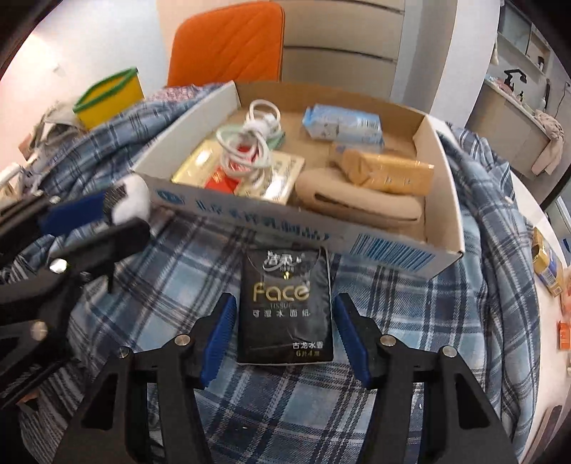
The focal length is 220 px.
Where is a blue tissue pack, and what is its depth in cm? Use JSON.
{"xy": [326, 123], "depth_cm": 18.5}
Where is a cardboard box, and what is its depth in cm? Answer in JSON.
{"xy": [429, 247], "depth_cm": 9.8}
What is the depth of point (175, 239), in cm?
15.1
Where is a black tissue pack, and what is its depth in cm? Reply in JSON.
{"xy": [284, 316], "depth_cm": 10.1}
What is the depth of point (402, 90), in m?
1.041
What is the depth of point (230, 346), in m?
0.113
